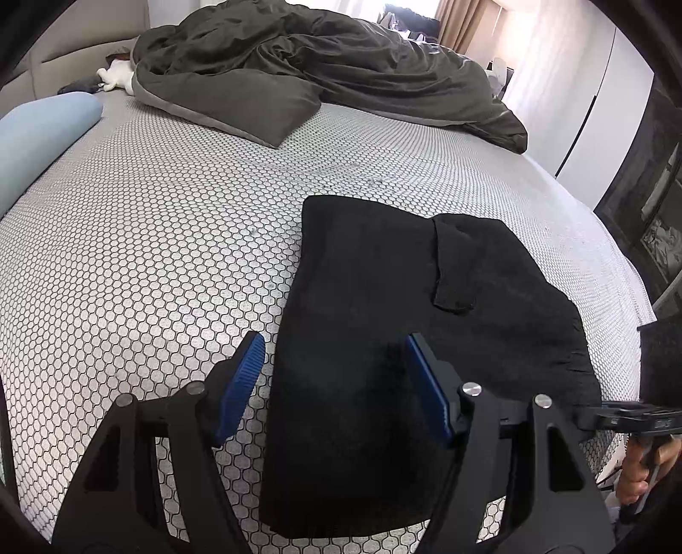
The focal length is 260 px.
**Which of the spot at pixel [164, 421] or the spot at pixel [239, 323] is the shorter distance from the camera?
A) the spot at pixel [239, 323] B) the spot at pixel [164, 421]**
B) the spot at pixel [164, 421]

**How far is the spot at pixel [239, 323] to the spot at pixel [164, 421]?
A) 10.1 centimetres B) 15.7 centimetres C) 6.5 centimetres**
A) 10.1 centimetres

